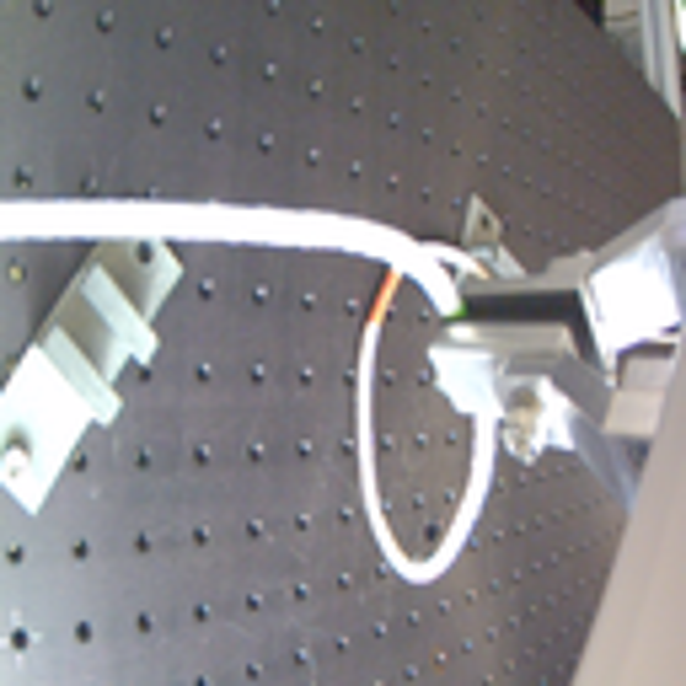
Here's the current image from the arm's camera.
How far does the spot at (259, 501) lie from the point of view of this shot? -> Around 23.6 centimetres.
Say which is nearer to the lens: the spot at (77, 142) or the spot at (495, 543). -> The spot at (77, 142).
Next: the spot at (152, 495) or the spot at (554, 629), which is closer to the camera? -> The spot at (152, 495).
